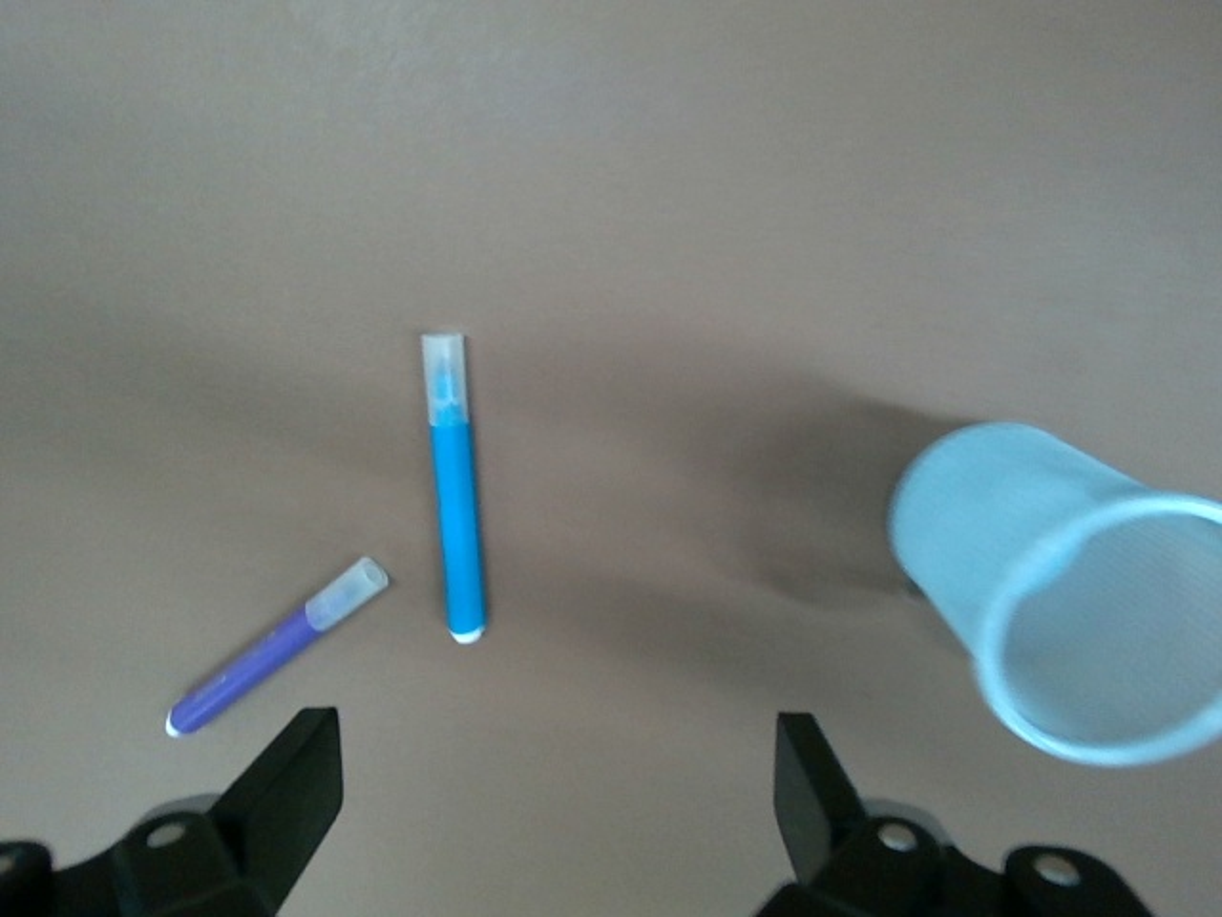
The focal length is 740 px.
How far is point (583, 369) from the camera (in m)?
0.293
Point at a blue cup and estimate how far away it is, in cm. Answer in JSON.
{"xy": [1072, 612], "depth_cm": 28.4}
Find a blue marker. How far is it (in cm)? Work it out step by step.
Position in the image: (453, 488)
Opposite edges: (442, 335), (469, 641)
Apparent span = √((469 - 442)² + (641 - 335)²) = 307 px
True span ≈ 13.1 cm
Distance from the camera = focal length × true span / apparent span = 740 × 13.1 / 307 = 31.6 cm
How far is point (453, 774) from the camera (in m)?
0.354
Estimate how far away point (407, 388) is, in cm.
29.7
